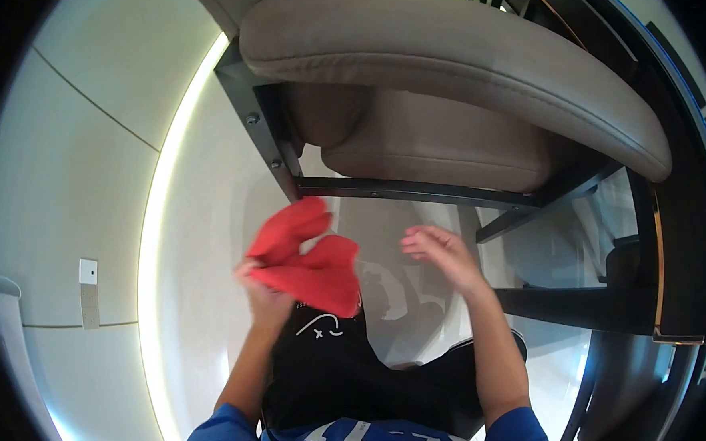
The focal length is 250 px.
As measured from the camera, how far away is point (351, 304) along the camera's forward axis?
0.328 m

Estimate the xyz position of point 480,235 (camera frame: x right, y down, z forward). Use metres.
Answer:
(0.425, 0.049, 0.743)

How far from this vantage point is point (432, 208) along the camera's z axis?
31.56 inches

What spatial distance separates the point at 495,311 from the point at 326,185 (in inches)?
12.84

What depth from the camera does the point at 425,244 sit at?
35.5 cm

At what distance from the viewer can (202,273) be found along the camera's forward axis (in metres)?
0.767

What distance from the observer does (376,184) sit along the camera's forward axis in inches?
15.20

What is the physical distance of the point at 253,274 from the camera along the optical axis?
0.301 metres

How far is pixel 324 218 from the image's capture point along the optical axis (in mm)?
418

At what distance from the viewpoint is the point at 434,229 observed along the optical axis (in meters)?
0.383

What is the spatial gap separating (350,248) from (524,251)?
26.97 inches

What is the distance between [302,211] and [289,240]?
54mm

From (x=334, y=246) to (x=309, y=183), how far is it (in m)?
0.111

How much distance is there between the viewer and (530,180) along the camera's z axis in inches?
12.61

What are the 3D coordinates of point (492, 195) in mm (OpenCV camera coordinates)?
(246, -46, 384)

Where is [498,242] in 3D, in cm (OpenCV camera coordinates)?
(50.1, 7.5, 73.5)

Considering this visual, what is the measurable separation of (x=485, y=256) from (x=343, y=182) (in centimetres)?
61.0
